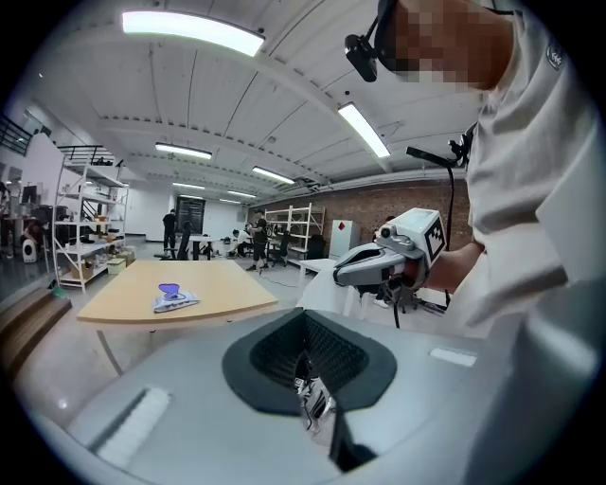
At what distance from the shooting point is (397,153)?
2.336 metres

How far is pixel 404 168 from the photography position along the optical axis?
9.138 feet

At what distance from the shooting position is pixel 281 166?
11.085 feet

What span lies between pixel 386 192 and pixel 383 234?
3655 millimetres

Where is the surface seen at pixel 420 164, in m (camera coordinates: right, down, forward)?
(2.657, -1.713, 2.426)

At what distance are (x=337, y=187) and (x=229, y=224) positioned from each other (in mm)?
4737

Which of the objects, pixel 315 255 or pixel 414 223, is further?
pixel 315 255

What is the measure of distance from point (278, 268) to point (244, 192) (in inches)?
141.25

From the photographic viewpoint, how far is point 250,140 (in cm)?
256.0

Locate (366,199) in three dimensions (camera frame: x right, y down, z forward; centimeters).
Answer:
(170.3, -108.9, 350.5)

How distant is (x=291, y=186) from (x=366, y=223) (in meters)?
2.994

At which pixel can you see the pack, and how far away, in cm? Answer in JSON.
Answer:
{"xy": [174, 299], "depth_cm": 51.8}

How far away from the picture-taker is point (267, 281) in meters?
3.200

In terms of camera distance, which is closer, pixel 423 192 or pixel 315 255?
pixel 423 192

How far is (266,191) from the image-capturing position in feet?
18.675

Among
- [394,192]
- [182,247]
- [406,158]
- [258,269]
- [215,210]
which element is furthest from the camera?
[215,210]

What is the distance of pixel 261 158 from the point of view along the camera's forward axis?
3.010 m

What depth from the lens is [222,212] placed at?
575.4 centimetres
